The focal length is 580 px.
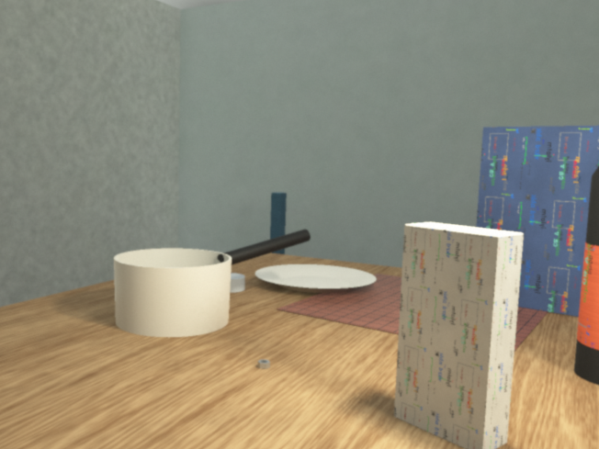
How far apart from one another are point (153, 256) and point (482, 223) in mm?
573

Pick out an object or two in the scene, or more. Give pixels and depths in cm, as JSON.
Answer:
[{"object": "box", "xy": [543, 203], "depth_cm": 98.4}, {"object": "plate", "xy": [315, 277], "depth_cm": 117.9}]

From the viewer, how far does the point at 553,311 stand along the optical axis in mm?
987

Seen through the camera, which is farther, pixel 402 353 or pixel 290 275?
pixel 290 275

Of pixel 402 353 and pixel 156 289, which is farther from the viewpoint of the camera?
pixel 156 289

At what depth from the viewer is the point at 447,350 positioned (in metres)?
0.509

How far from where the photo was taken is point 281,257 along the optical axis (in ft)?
4.745

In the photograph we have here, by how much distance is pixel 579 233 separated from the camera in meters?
0.958

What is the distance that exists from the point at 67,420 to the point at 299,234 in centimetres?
53.0

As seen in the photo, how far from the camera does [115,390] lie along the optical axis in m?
0.581

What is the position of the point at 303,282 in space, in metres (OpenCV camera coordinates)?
(0.008, 0.113, 1.129)

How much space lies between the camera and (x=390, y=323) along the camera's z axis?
0.876 m

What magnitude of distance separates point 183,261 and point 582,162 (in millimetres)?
654

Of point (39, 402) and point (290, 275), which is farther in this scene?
point (290, 275)

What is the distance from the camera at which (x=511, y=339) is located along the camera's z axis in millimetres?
501

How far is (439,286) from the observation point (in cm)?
51.2

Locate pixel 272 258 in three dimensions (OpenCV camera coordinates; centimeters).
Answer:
(-6.8, 8.4, 142.7)

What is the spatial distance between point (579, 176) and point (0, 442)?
2.908ft
